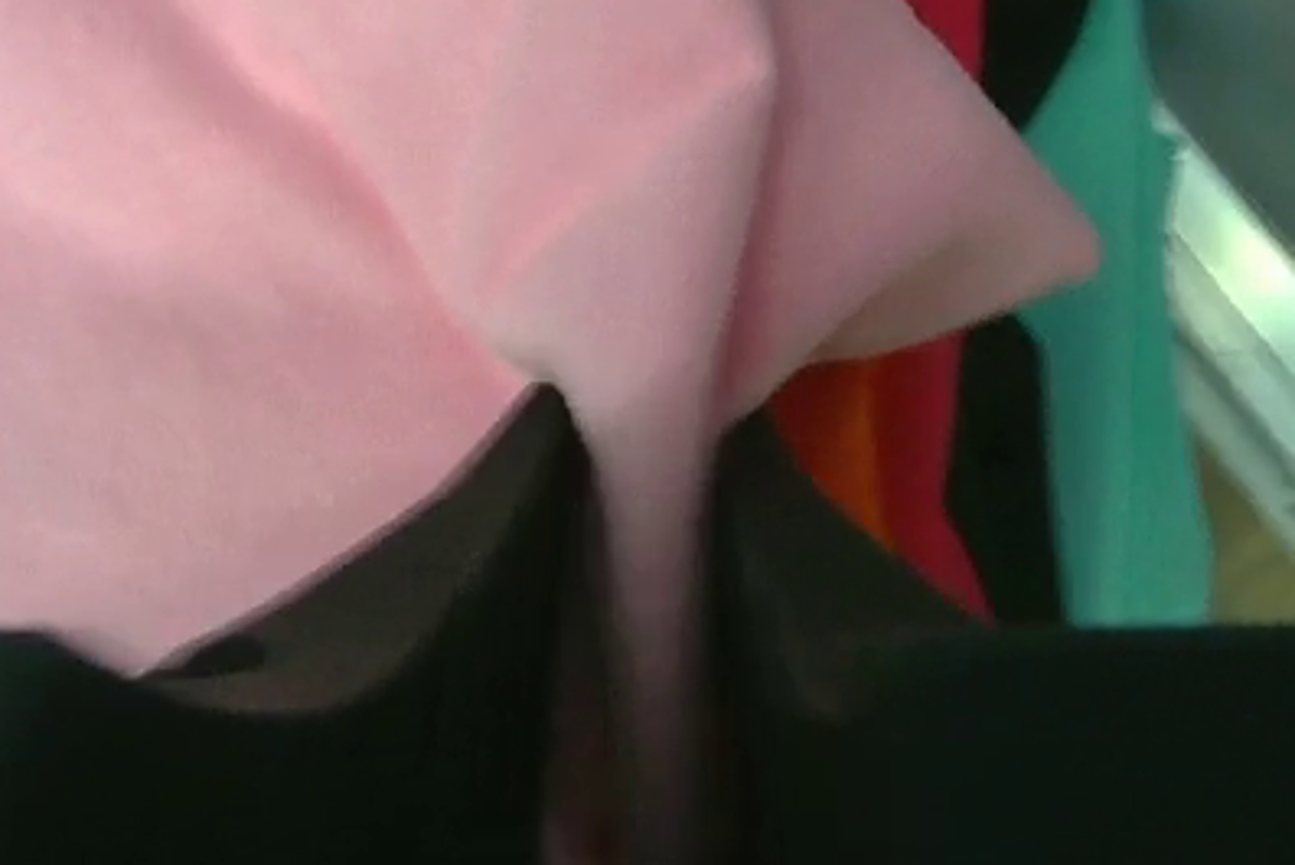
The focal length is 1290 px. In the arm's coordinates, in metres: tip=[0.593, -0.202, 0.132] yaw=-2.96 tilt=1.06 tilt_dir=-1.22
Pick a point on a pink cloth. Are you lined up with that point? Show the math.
Pink cloth: at (272, 50)
Where the gripper would land if lowered vertically: (638, 414)
Error right in the image ~ -0.047 m
Error up in the image ~ 0.046 m
Image right, in the arm's axes = (cos(yaw), sin(yaw)) = (cos(-2.96), sin(-2.96)) = (-0.984, -0.181)
Image up, in the arm's axes = (-sin(yaw), cos(yaw)) = (0.181, -0.984)
Move = error right * image right + error up * image up = -0.047 * (-0.984, -0.181) + 0.046 * (0.181, -0.984) = (0.055, -0.037) m
Target = tip + move = (0.593, -0.202) + (0.055, -0.037) = (0.648, -0.239) m
Distance to move = sqrt(0.055**2 + (-0.037)**2) = 0.066 m
Lined up (within 0.02 m)? 0.066 >= 0.02, so no
